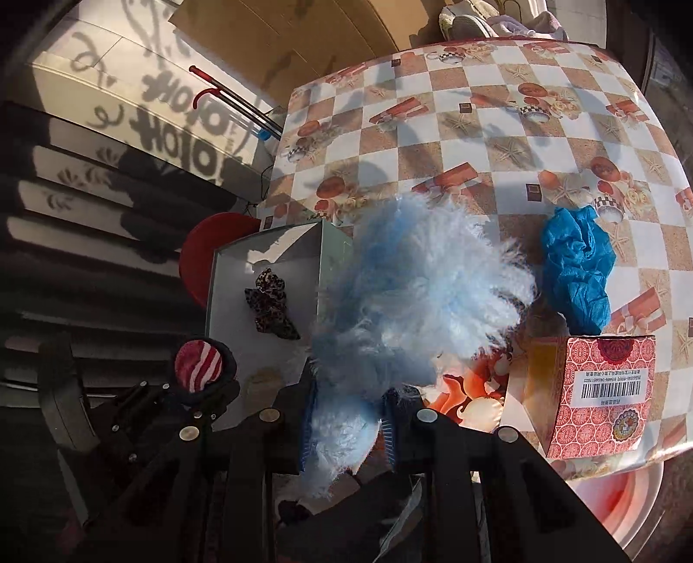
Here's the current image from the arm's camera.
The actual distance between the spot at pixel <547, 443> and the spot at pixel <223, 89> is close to 1.021 m.
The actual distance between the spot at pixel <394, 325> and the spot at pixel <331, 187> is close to 0.367 m.
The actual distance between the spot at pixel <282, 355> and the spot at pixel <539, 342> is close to 0.341 m.
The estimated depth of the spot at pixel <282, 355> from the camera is 0.393 m.
